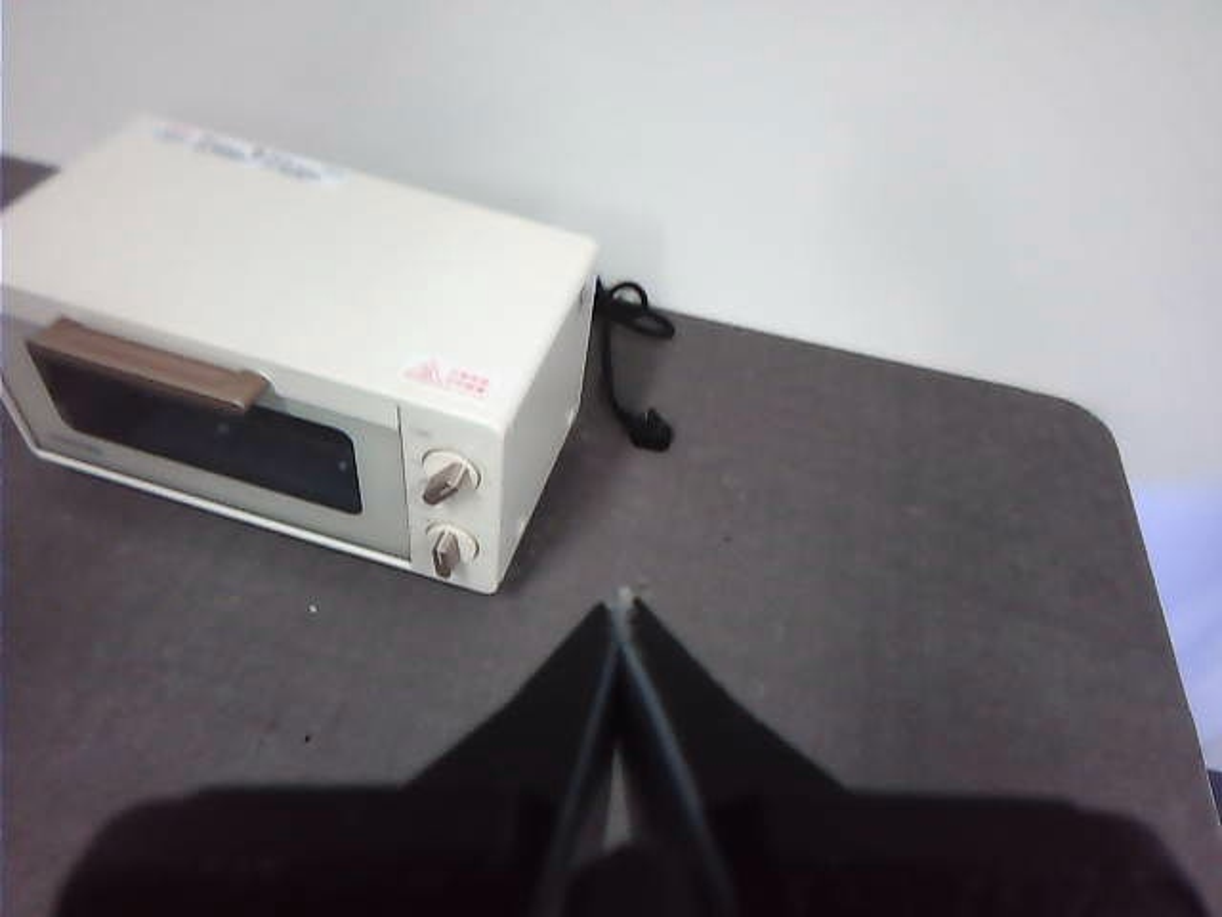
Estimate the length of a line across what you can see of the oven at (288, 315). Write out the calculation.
Real span ≈ 26.6 cm
Opposite edges: (231, 516), (331, 165)
Span in pixels = sqrt((331 - 231)^2 + (516 - 165)^2) = 365 px
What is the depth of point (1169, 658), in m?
0.718
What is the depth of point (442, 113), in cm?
80.6
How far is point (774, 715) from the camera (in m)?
0.624
